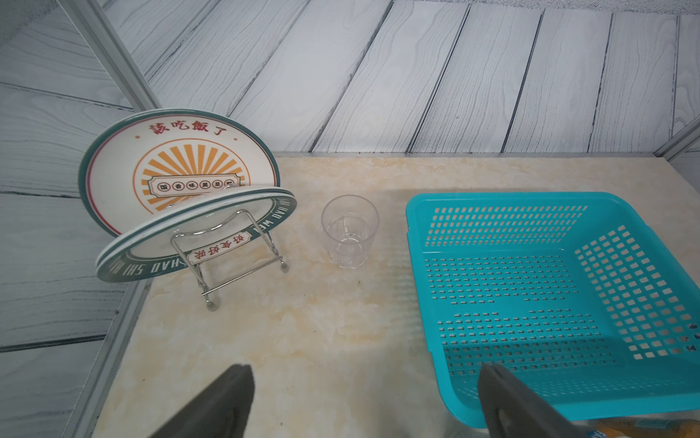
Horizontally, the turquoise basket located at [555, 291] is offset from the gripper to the right.
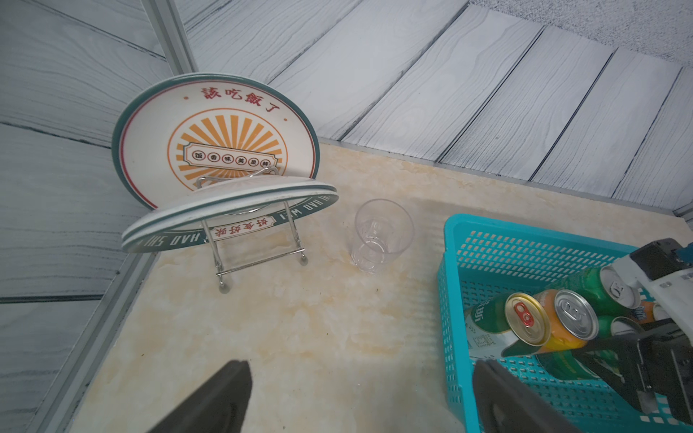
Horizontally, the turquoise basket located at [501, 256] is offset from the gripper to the right.
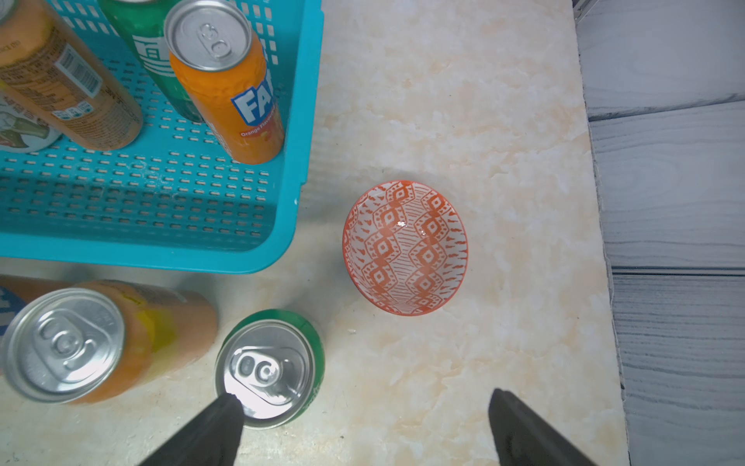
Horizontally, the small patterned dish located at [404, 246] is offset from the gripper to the right.
